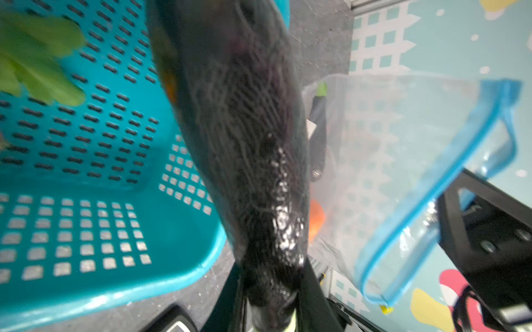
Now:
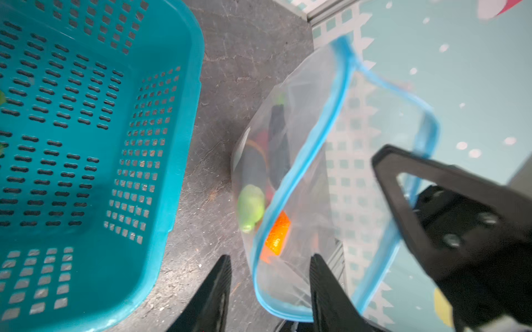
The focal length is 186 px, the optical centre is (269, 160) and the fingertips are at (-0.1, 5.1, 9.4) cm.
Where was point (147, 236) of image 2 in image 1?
[216, 208]
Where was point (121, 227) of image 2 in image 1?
[182, 194]
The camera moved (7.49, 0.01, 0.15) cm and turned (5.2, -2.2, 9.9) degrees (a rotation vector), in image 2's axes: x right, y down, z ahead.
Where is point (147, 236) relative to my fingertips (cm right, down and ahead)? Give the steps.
Match in image 1: (216, 208)
Lens distortion: small
With the camera's turn undone = (216, 208) rotated by (-5.2, 2.2, -9.9) degrees = (233, 234)
Disparity in x = 233 - 147 = 86 px
Pixels from centre = 233 - 269 = -36 px
Depth = (focal length · move right - pixels from centre · move ahead) / disparity = (186 · 7.49 - (-36) · 0.15) / 86 = (1393.14 - (-5.4)) / 86 = 1398.54 / 86 = 16.3 cm
Right of the camera ≈ -10.7 cm
Down from the camera ≈ 6.2 cm
Offset = (right, down, depth) - fingertips = (-10.7, 6.2, 16.3) - (-0.1, 5.1, 9.4) = (-10.6, 1.1, 6.9) cm
Between the fingers? no
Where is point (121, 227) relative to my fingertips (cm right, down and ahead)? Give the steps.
Match in image 1: (182, 194)
Lens distortion: small
With the camera's turn undone = (182, 194) rotated by (-5.2, 2.2, -9.9) degrees = (197, 225)
Disparity in x = 197 - 121 = 76 px
Pixels from centre = 197 - 269 = -72 px
Depth = (focal length · move right - pixels from centre · move ahead) / disparity = (186 · 7.49 - (-72) · 0.15) / 76 = (1393.14 - (-10.8)) / 76 = 1403.94 / 76 = 18.5 cm
Right of the camera ≈ -14.8 cm
Down from the camera ≈ 6.2 cm
Offset = (right, down, depth) - fingertips = (-14.8, 6.2, 18.5) - (-0.1, 5.1, 9.4) = (-14.7, 1.1, 9.1) cm
Between the fingers? no
